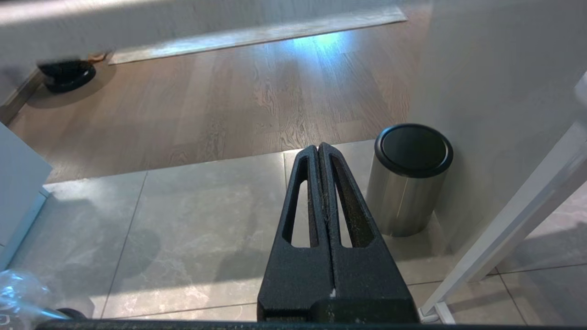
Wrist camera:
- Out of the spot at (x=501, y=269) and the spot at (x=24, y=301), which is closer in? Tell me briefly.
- Closer: the spot at (x=24, y=301)
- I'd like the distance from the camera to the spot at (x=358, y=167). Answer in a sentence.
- The spot at (x=358, y=167) sits about 113 centimeters away.
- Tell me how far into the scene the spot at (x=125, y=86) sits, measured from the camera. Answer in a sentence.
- It's about 168 centimeters away.
